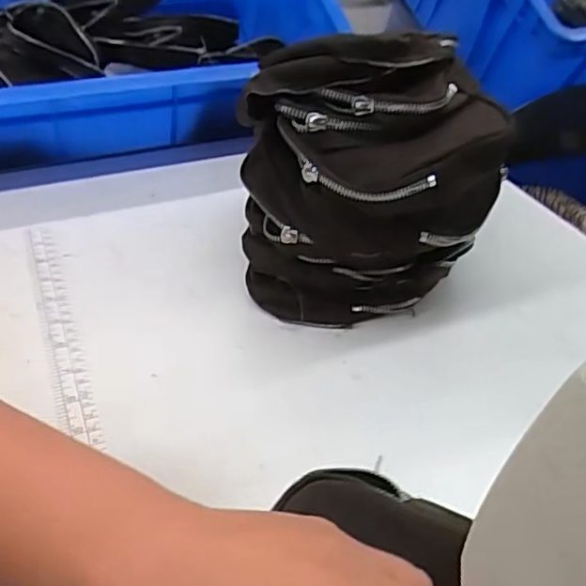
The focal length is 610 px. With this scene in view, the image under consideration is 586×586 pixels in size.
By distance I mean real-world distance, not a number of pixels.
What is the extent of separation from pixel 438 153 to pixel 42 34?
470 millimetres

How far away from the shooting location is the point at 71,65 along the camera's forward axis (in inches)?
24.75

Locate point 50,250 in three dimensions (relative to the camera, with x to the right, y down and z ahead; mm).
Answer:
(-194, -34, 484)

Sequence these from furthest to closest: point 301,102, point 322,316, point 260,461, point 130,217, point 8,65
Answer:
1. point 8,65
2. point 130,217
3. point 322,316
4. point 301,102
5. point 260,461

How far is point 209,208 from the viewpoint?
0.544m

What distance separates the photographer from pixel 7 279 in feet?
1.504

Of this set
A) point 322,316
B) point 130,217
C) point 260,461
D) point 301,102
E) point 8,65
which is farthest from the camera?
point 8,65

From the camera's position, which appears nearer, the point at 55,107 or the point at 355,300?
the point at 355,300

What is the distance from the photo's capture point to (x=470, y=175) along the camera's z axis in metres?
0.393

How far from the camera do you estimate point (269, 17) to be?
912mm

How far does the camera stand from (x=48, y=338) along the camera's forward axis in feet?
1.344

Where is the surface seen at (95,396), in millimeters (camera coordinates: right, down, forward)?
(-121, 64, 372)

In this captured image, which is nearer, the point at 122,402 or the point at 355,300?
the point at 122,402

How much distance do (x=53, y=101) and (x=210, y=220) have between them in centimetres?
17.8

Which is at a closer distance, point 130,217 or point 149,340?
point 149,340

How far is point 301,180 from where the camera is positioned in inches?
15.51

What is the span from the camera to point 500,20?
0.826m

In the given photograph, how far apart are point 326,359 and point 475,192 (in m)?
0.149

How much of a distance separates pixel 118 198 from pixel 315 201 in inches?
9.33

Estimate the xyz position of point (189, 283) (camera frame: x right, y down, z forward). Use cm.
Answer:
(-7.8, -0.7, 45.7)

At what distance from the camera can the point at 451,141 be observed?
15.31 inches

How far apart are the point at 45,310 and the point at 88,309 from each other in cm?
2.9

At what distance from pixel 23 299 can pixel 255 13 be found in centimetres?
65.5
